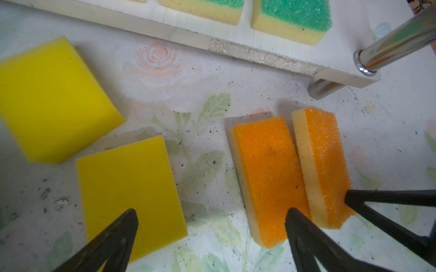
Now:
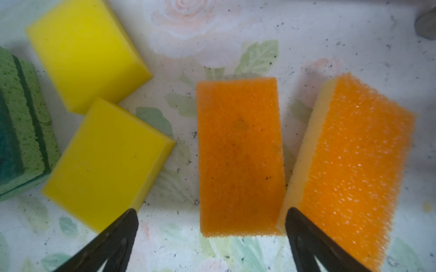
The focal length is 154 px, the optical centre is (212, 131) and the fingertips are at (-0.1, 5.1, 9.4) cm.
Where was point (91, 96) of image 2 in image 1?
[61, 145]
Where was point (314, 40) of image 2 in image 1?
[254, 95]
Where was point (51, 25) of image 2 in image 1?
[13, 71]
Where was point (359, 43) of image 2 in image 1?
[280, 98]
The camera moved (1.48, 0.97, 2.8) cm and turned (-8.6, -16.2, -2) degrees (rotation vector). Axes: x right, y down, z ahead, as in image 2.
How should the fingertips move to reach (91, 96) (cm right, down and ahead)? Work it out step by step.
Match in image 1: (61, 145)
Lens distortion: small
Corrected for the turn = (61, 145) rotated by (8.6, 16.2, 2) degrees = (129, 118)
Shift in x = 129 - 91 = 38 px
Pixels from centre = 129 - 212 = -83 px
Depth = (focal length * move right - pixels from centre * move ahead) / shift = (154 * 1.48 - (-83) * 2.8) / 38 = (227.92 - (-232.4)) / 38 = 460.32 / 38 = 12.1 cm
Right of the camera ~ -9.6 cm
Down from the camera ~ -2.5 cm
Offset = (right, down, depth) - fingertips = (-9.6, -2.5, 12.1) - (-0.1, 5.1, 9.4) = (-9.5, -7.6, 2.7) cm
Is that point where the fingertips would close? no
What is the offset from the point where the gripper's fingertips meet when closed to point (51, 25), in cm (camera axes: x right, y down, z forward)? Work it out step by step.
Match in image 1: (13, 71)
Lens distortion: small
Corrected for the turn = (13, 71) rotated by (8.6, 16.2, 2) degrees = (94, 57)
Shift in x = 94 - 51 = 43 px
Pixels from centre = 94 - 212 = -118 px
Depth = (focal length * move right - pixels from centre * move ahead) / shift = (154 * 1.48 - (-118) * 2.8) / 43 = (227.92 - (-330.4)) / 43 = 558.32 / 43 = 13.0 cm
Right of the camera ~ -13.7 cm
Down from the camera ~ -8.4 cm
Offset = (right, down, depth) - fingertips = (-13.7, -8.4, 13.0) - (-0.1, 5.1, 9.4) = (-13.6, -13.5, 3.6) cm
Is that point where the fingertips would close? no
